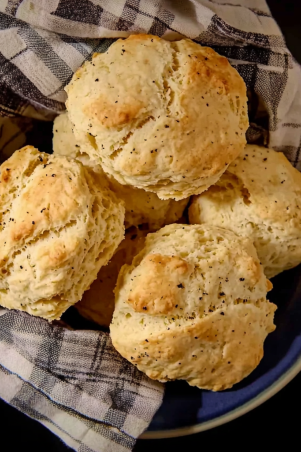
In camera coordinates, point x=254, y=281 has a depth of 9.8 inches.
The camera sees the biscuit near x=160, y=114 at a depth of 9.2 inches.
Point x=37, y=326 sits 10.1 inches from the camera.
Measured from the camera, the farther of point x=299, y=162 and point x=168, y=314 is point x=299, y=162.
Between point x=254, y=281 and the biscuit near x=160, y=114, the distance is 3.1 inches.
